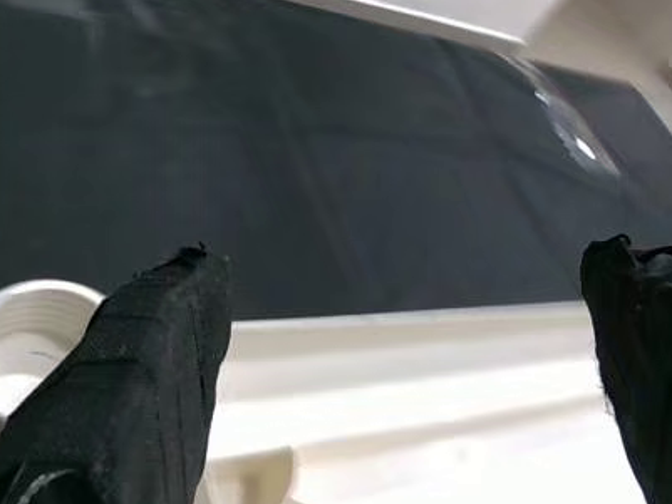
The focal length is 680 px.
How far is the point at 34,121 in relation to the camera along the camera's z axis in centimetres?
32.0

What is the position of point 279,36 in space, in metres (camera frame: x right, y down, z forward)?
(-0.037, -0.147, 0.452)

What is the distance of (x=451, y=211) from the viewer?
449mm

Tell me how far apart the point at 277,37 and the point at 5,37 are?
0.175 m

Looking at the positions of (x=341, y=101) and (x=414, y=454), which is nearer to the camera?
(x=414, y=454)

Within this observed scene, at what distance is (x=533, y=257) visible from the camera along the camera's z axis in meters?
0.468

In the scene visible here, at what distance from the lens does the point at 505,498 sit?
319 mm

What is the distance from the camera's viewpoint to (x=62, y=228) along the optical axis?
11.82 inches

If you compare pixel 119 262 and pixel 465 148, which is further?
pixel 465 148

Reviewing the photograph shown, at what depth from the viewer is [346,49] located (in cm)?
48.5

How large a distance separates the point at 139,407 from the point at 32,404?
1.0 centimetres

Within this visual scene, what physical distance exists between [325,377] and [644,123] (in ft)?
1.795

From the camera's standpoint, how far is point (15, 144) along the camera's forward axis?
0.309 meters

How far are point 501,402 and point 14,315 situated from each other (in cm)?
23.0

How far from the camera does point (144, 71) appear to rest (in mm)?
373

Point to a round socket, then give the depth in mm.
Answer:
[22, 342], 262 mm

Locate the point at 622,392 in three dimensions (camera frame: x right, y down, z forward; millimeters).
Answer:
(38, 19, 91)
